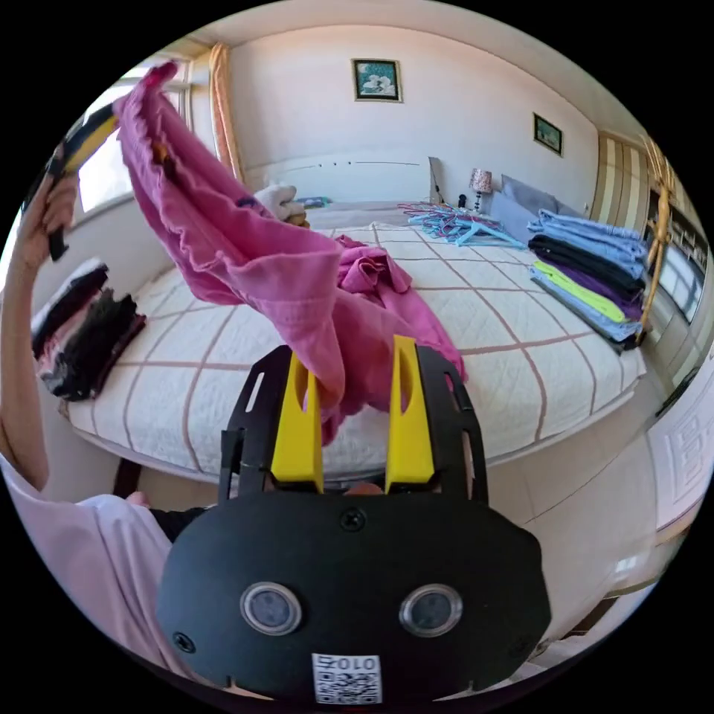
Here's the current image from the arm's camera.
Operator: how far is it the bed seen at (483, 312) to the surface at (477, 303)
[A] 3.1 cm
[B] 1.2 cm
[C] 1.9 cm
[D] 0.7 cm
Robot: A
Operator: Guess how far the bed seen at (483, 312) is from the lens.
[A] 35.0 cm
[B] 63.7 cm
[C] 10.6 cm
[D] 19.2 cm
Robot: A
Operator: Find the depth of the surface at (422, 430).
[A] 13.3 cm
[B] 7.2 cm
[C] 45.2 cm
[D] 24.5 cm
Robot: B
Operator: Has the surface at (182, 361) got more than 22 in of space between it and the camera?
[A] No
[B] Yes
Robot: A
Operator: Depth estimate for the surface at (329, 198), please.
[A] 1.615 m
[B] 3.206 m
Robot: A
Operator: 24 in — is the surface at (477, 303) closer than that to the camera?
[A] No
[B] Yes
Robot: B
